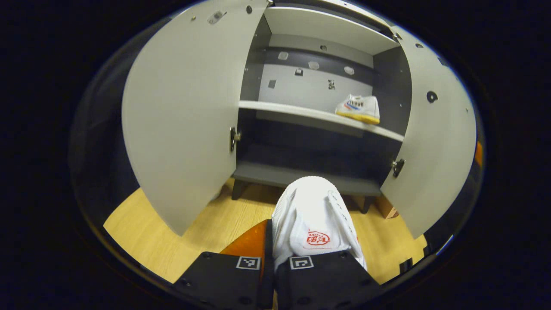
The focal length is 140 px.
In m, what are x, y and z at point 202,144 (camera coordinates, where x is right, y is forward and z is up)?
(-0.114, 0.194, 0.022)

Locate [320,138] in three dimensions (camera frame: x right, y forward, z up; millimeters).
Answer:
(193, 557, 88)

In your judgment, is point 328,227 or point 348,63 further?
point 348,63

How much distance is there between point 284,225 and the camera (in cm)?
11.6

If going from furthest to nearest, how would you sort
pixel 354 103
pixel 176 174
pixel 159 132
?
1. pixel 354 103
2. pixel 176 174
3. pixel 159 132

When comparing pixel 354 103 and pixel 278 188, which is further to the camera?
pixel 278 188

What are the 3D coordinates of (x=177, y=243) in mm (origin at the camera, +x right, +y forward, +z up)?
(-239, 204, -241)

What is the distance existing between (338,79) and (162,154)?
64.9cm

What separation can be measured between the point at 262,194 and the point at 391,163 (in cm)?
44.2

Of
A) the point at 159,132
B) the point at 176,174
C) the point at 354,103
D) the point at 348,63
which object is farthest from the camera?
the point at 348,63

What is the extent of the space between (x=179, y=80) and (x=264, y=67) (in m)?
0.52

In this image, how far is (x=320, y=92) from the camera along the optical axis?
50.3 centimetres

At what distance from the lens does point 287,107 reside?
28.4 cm

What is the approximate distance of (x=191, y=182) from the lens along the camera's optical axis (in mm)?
180

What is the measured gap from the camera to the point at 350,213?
15.12 inches

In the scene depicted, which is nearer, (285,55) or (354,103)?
(354,103)

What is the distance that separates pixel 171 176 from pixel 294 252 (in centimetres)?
16.3

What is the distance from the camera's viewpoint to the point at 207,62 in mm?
130

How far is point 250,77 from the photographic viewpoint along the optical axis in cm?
37.4

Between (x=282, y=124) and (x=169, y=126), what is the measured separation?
0.47 meters

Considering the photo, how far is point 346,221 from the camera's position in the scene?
10.7 centimetres

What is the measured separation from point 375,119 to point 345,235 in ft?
0.97

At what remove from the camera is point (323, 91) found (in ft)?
1.63
